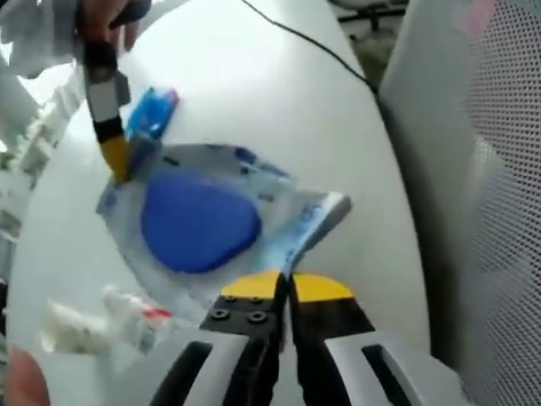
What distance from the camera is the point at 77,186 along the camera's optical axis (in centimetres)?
42.7

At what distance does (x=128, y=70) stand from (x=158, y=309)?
3.190 feet

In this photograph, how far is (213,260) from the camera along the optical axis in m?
0.157

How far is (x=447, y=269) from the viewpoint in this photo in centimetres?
13.9

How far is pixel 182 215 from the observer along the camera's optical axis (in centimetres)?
17.5

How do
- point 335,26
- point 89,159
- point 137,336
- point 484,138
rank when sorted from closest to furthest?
1. point 484,138
2. point 137,336
3. point 335,26
4. point 89,159

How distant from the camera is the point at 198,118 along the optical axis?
34.4 cm

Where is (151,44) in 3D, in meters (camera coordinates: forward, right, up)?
(0.860, -0.580, 0.720)

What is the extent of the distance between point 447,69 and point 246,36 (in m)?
0.480

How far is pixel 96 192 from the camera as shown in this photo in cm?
37.2

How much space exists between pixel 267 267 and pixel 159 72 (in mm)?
645

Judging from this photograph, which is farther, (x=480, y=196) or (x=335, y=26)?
(x=335, y=26)

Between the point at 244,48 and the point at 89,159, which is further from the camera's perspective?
the point at 89,159

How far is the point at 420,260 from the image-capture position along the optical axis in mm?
157

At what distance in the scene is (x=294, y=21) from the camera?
418mm

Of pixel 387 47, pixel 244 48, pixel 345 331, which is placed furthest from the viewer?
pixel 387 47

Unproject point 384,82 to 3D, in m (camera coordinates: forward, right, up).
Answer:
(0.228, 0.130, 0.133)

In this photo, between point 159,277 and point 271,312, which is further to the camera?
point 159,277

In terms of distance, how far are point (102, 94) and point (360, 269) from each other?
0.237m

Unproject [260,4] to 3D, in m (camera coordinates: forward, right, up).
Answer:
(0.584, -0.044, 0.630)

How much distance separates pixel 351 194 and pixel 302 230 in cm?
8.6

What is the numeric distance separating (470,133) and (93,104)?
26.5 centimetres

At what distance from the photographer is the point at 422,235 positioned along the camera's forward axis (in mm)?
176
